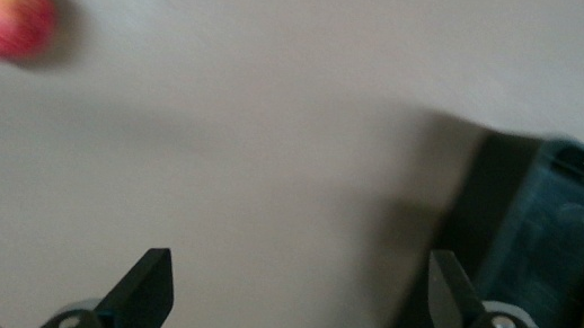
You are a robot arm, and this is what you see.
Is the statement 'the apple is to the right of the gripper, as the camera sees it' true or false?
False.
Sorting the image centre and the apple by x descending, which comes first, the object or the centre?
The centre.
